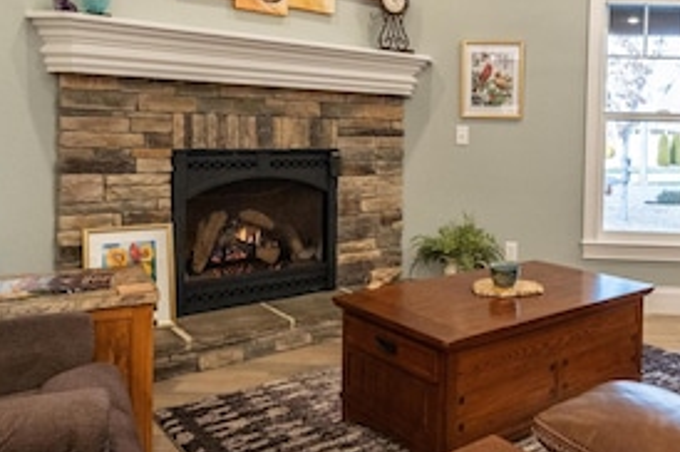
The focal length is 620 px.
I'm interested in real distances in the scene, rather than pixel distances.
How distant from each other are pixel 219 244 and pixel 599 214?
2236 millimetres

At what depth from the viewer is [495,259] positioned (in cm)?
373

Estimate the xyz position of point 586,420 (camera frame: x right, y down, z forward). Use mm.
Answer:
(433, 331, 1057)

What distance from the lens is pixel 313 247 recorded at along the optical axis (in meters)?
3.79

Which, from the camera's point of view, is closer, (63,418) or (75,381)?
(63,418)

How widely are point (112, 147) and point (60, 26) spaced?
0.55 m

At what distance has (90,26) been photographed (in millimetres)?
2690

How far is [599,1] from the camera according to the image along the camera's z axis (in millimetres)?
3382

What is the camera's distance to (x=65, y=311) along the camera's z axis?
78.6 inches

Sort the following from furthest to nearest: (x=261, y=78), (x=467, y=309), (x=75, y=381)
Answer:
(x=261, y=78)
(x=467, y=309)
(x=75, y=381)

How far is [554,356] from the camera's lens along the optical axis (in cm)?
217

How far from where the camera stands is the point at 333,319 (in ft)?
11.0

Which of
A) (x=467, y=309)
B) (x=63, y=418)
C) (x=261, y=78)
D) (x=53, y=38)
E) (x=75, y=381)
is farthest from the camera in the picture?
(x=261, y=78)

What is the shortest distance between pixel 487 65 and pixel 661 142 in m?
1.21

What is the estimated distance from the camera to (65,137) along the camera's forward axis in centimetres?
285

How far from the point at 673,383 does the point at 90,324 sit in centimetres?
227

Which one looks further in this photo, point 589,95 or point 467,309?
point 589,95

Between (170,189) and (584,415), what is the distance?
96.4 inches

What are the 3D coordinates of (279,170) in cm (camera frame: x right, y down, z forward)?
(-29, -33, 348)

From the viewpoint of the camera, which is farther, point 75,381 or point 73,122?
point 73,122

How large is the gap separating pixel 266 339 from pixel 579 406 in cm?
220

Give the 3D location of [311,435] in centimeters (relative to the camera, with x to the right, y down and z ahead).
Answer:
(-7, 72, 235)

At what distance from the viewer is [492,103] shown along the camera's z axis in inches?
144
